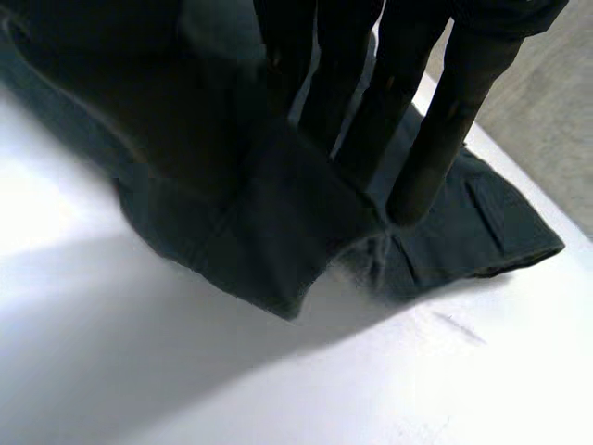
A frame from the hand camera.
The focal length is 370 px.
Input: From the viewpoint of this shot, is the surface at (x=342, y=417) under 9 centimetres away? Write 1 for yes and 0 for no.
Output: 0
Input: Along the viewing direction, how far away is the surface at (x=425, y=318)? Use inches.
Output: 8.8 inches
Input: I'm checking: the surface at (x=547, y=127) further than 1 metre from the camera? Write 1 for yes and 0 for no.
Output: 0
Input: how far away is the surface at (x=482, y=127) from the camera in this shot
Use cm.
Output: 66.8 centimetres
